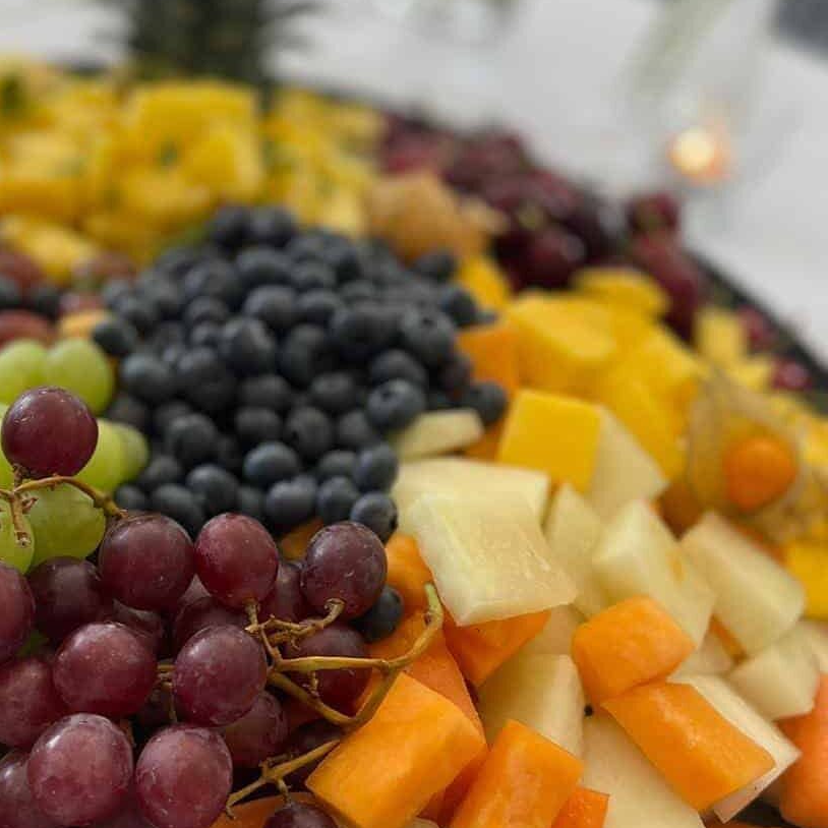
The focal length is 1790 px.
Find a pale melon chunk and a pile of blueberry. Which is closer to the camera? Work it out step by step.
Pale melon chunk: at (486, 555), depth ≈ 37.1 cm
Pile of blueberry: at (285, 369), depth ≈ 43.8 cm
Compare the depths: 37.1 < 43.8
Answer: pale melon chunk
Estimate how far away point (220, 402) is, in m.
0.430
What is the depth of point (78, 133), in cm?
56.1
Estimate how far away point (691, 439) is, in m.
0.447
